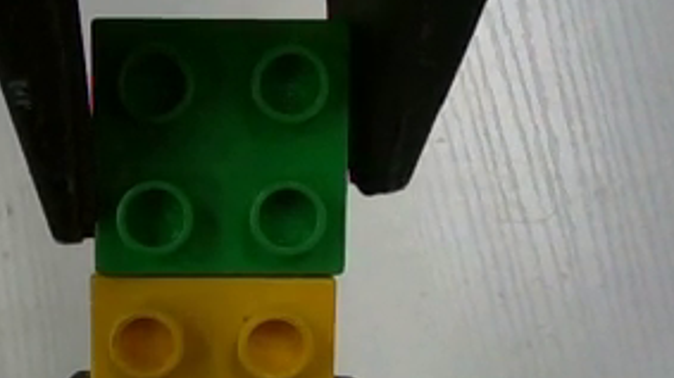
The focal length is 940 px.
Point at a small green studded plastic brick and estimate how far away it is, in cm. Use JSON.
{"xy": [220, 146], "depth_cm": 11.6}
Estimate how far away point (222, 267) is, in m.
0.118
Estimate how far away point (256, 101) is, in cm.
11.4
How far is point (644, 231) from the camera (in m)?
0.296
